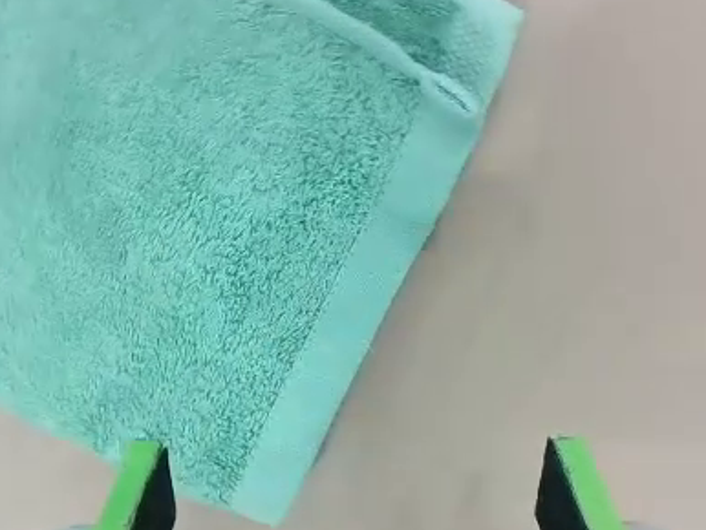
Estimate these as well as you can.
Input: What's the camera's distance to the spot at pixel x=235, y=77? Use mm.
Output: Its depth is about 185 millimetres.
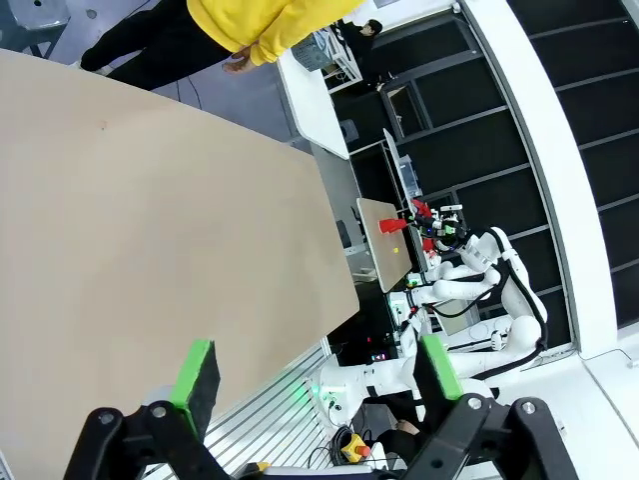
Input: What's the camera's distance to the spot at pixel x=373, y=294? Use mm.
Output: Its depth is about 2277 millimetres.
